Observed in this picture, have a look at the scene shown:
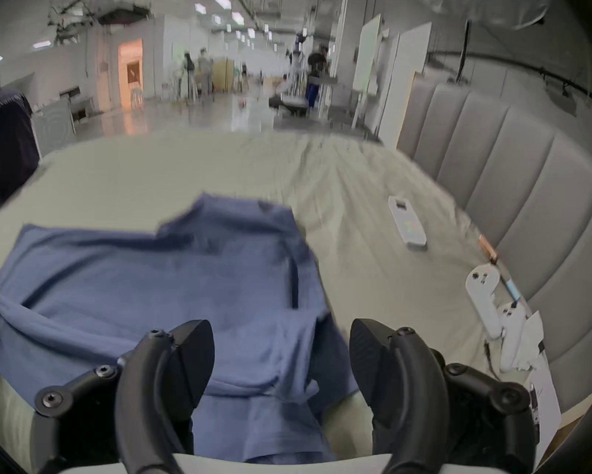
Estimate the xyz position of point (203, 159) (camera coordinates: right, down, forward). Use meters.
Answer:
(-0.242, -0.205, 0.487)

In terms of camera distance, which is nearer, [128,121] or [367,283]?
[367,283]

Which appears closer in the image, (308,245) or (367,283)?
(367,283)

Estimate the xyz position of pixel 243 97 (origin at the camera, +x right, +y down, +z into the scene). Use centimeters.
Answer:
(-134.1, -371.8, 462.7)

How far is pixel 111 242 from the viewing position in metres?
0.234

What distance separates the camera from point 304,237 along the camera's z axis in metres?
0.323

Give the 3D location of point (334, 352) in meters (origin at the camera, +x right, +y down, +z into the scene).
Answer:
(0.041, 0.118, 0.192)

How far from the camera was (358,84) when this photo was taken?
302.5 centimetres

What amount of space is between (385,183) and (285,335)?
0.479 m

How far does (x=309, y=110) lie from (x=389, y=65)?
182.3 cm

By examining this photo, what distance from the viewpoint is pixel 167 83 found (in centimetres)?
423.3

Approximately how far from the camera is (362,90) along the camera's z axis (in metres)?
2.874

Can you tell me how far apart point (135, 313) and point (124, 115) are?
20.388 ft

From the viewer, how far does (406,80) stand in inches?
73.91

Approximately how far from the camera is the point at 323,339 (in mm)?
199

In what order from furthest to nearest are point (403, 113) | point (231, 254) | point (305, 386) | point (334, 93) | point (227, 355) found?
point (334, 93)
point (403, 113)
point (231, 254)
point (227, 355)
point (305, 386)

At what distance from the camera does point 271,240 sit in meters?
0.278

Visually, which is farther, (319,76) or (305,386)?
(319,76)

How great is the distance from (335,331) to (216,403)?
14.1cm

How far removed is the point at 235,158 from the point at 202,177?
5.04 inches

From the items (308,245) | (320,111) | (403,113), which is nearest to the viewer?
(308,245)

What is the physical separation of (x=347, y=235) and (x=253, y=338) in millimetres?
220

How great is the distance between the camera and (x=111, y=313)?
17.2 cm
